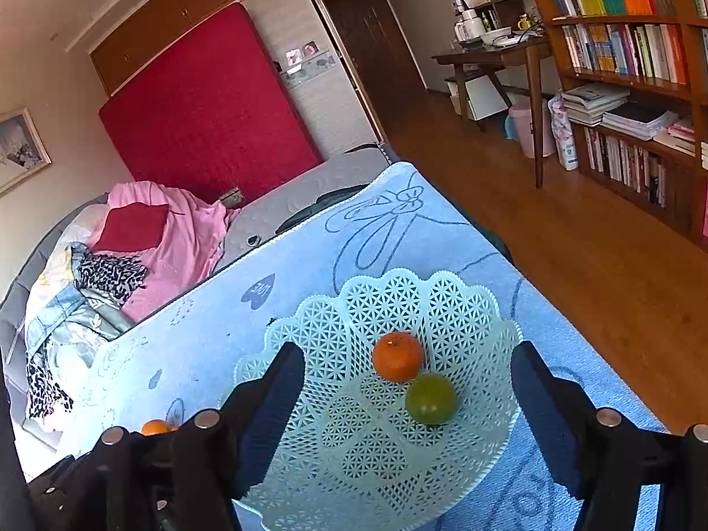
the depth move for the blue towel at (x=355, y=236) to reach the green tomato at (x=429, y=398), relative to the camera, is closer
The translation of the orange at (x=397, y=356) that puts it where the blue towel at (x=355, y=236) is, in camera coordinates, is 5.9 cm left, 9.9 cm up and 22.0 cm forward.
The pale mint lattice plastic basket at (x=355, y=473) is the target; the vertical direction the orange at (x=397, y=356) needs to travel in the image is down.
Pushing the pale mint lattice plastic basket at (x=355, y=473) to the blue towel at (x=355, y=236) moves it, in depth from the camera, farther
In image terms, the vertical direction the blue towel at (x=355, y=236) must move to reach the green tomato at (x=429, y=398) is down.
